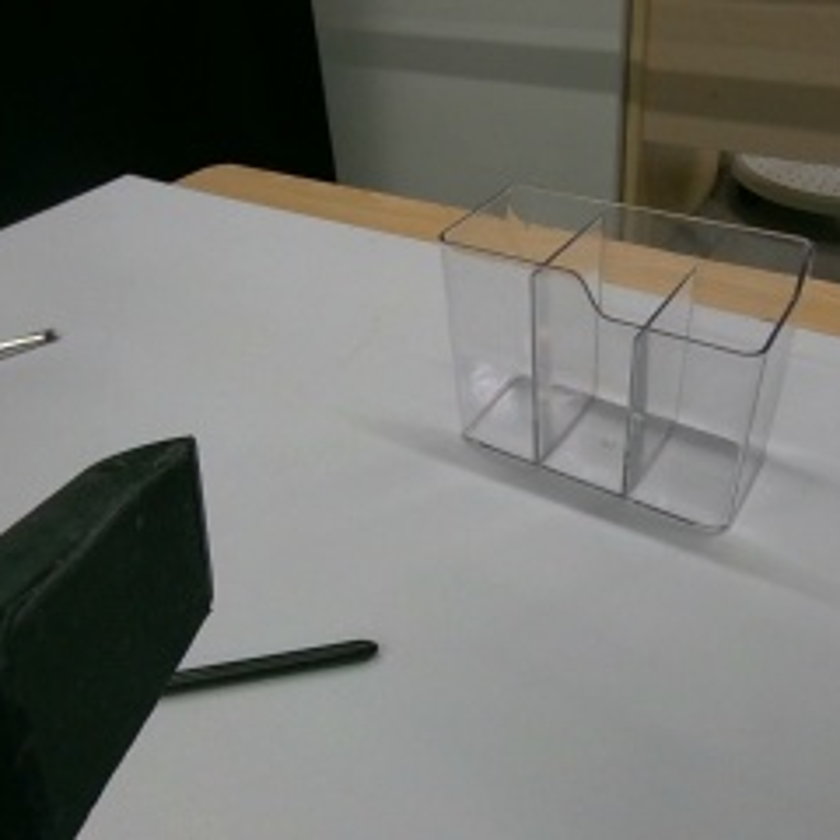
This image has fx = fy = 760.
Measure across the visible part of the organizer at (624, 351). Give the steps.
True span ≈ 11.3 cm
Edges: (569, 475), (636, 207)
Apparent span = √((636 - 569)² + (475 - 207)²) = 276 px
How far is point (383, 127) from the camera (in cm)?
175.2
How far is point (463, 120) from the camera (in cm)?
163.9
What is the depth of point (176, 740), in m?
0.244
